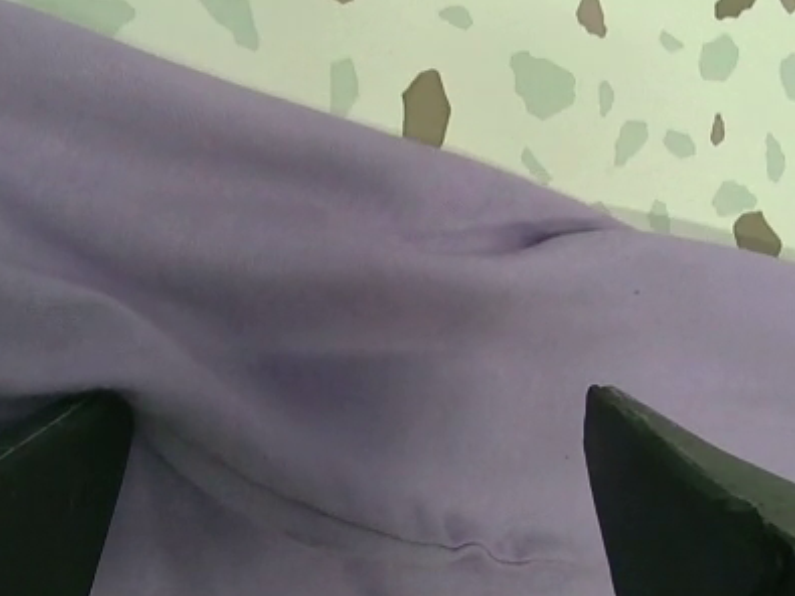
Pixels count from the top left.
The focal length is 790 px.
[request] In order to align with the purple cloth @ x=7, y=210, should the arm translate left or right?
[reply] left
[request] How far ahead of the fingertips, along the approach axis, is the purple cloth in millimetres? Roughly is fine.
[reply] 17
